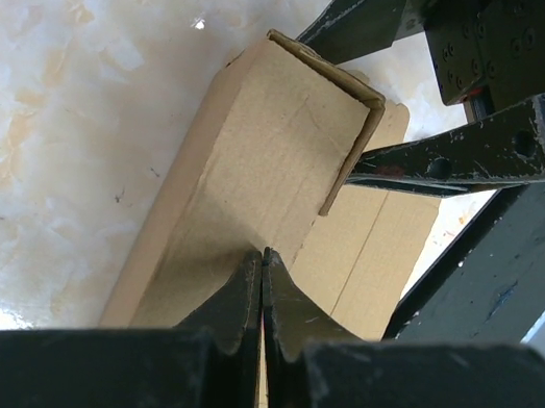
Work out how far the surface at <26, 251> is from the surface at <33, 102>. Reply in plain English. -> Between the surface at <26, 251> and the surface at <33, 102>, the distance is 7.3 cm.
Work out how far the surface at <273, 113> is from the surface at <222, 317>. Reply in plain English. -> Between the surface at <273, 113> and the surface at <222, 317>, the distance is 8.0 cm.
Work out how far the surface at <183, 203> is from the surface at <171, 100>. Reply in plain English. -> Between the surface at <183, 203> and the surface at <171, 100>, the distance is 9.4 cm.
